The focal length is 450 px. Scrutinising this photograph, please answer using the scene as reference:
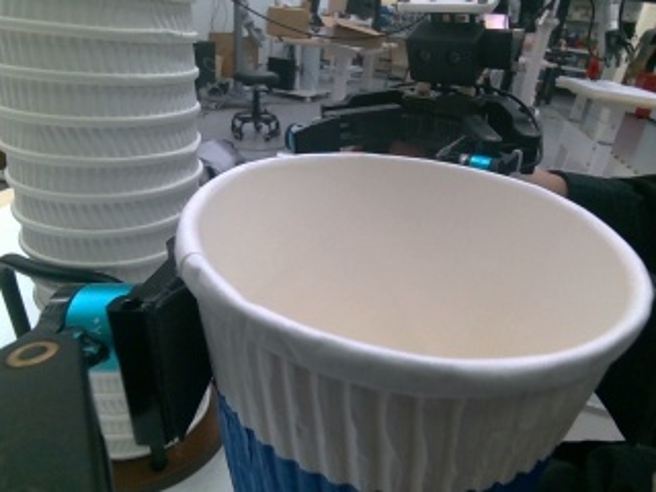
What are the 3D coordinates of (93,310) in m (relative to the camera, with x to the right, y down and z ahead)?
(-0.040, 0.011, 0.078)

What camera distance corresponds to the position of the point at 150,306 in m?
0.07

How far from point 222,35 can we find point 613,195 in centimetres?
468.6

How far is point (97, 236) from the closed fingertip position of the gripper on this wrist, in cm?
12.6

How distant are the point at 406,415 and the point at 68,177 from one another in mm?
165

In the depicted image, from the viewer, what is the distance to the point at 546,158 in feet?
10.71

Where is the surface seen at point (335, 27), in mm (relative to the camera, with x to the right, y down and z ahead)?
(42, -1234, 2508)

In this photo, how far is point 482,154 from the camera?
217mm

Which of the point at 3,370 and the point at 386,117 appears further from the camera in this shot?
the point at 386,117

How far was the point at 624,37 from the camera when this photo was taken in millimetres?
2375

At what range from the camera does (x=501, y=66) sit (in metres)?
0.24

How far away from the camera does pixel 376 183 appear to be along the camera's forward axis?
98 millimetres

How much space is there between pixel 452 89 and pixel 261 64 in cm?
442.7

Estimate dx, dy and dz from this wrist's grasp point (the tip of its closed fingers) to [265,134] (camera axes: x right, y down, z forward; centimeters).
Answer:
(-46.9, -82.5, 316.9)

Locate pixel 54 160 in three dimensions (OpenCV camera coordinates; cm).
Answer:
(-10.1, -3.1, 16.8)

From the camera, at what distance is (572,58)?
318.2cm

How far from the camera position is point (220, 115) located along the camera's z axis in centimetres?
368.7

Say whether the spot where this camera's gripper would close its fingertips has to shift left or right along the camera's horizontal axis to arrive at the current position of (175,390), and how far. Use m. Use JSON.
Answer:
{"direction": "left", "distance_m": 0.041}

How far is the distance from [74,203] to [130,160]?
27 millimetres

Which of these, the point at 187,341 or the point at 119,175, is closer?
the point at 187,341

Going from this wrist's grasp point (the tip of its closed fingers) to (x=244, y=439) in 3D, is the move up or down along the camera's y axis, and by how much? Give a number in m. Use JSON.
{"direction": "down", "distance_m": 0.025}

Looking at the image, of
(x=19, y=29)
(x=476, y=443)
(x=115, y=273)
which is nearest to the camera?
(x=476, y=443)

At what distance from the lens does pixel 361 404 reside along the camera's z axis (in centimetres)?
5.6

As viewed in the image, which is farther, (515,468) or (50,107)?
(50,107)

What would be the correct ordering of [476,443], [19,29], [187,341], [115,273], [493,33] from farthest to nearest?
[493,33]
[115,273]
[19,29]
[187,341]
[476,443]

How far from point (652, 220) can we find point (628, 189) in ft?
0.10

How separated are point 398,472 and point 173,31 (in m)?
0.17
